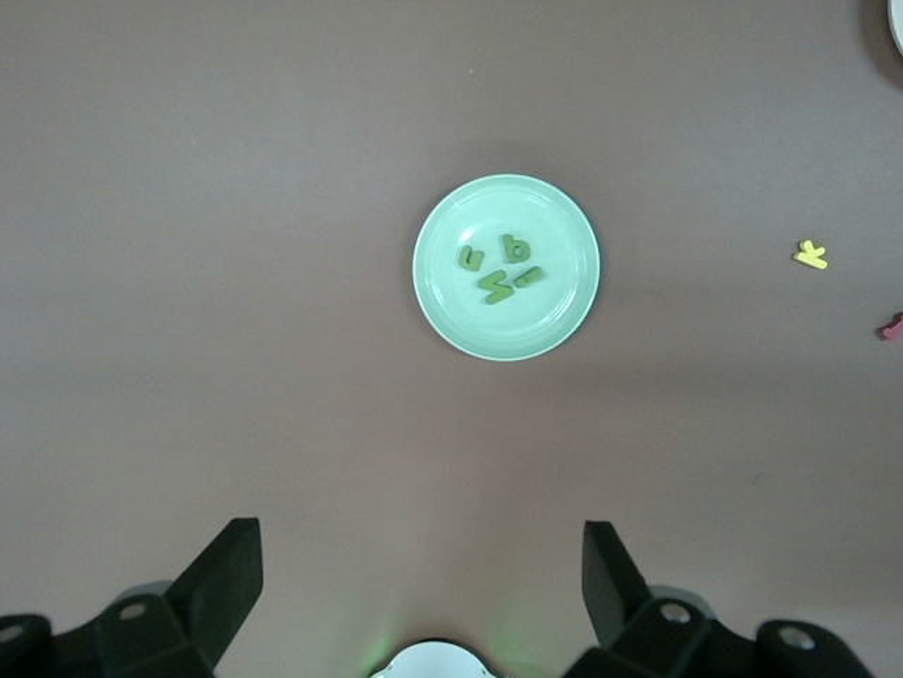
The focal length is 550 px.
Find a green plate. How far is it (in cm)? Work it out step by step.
Position in the image: (505, 253)
Opposite edges: (424, 308), (589, 226)
Size in pixels = √((589 − 424)² + (308 − 226)²) = 184 px
True size ≈ 19.8 cm
Distance from the camera = focal length × true size / size in pixels = 550 × 19.8 / 184 = 59.2 cm
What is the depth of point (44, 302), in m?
0.653
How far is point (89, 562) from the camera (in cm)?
73.2
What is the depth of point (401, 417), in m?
0.660
